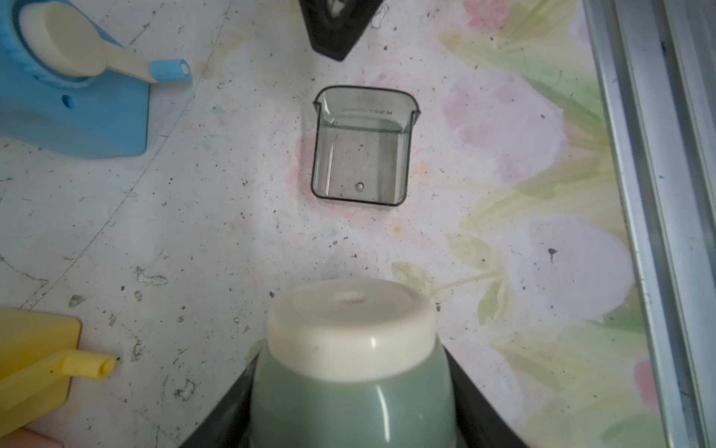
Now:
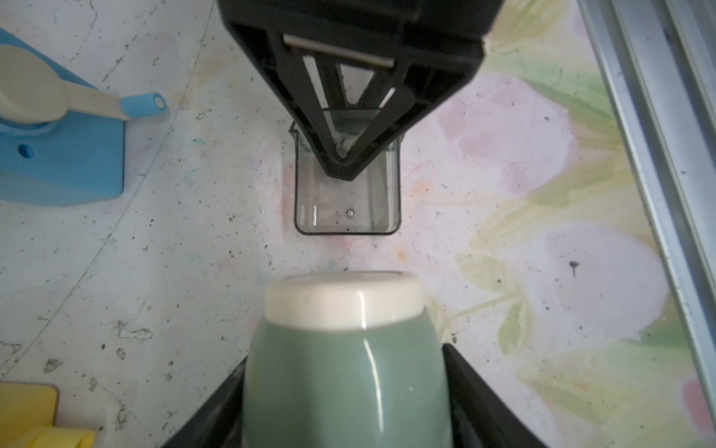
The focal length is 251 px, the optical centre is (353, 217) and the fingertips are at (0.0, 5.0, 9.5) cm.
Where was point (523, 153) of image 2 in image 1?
[517, 146]
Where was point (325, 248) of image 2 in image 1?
[328, 217]
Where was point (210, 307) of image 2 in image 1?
[221, 261]
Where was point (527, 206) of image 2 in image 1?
[516, 195]
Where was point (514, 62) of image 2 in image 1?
[517, 61]
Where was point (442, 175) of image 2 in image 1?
[441, 160]
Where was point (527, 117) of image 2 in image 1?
[525, 113]
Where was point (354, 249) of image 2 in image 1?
[354, 221]
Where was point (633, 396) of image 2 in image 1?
[590, 369]
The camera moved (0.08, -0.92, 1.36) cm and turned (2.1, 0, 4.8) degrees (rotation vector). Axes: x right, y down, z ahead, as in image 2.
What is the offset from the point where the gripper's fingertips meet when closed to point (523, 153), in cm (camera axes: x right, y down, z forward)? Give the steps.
Same point in image 1: (517, 146)
Lens distortion: small
Corrected for the turn = (517, 146) rotated by (-2.1, 0, -4.8) degrees = (509, 143)
Shift in x = 509 - 523 = -14 px
Pixels from centre = 509 - 353 = 156 px
Depth = (focal length * move right - pixels from centre * move ahead) / shift = (251 * 0.08 - 156 * 1.36) / (-14) = (20.08 - 212.16) / (-14) = -192.08 / (-14) = 13.7 cm
Right of the camera ~ 9.3 cm
Down from the camera ~ -3.3 cm
Offset = (right, down, depth) - fingertips = (9.3, -3.3, 13.7) - (0.0, 5.0, 9.5) = (9.3, -8.3, 4.2) cm
Is that point where the fingertips would close? no
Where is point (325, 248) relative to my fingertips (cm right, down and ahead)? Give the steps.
Same point in image 1: (328, 217)
Lens distortion: small, but non-square pixels can throw off triangulation
Depth ~ 14.2 cm
Right of the camera ~ -1.6 cm
Down from the camera ~ 1.6 cm
Offset = (right, down, depth) - fingertips = (-1.6, 1.6, 14.2) - (0.0, 5.0, 9.5) = (-1.6, -3.4, 4.7) cm
Is that point where the fingertips would close? no
